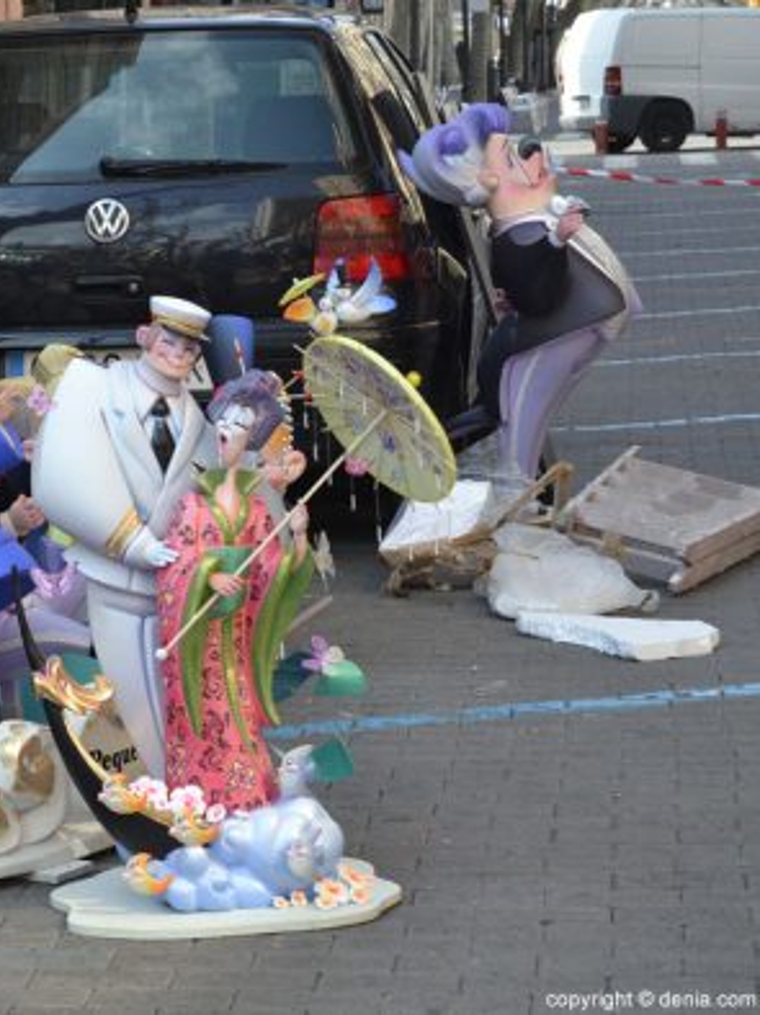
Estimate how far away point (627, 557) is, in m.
15.426
